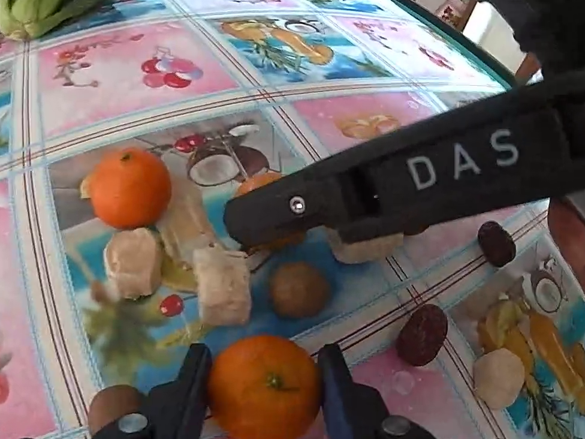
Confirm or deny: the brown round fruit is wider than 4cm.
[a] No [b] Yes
a

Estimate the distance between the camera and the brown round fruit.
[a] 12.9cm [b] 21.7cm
a

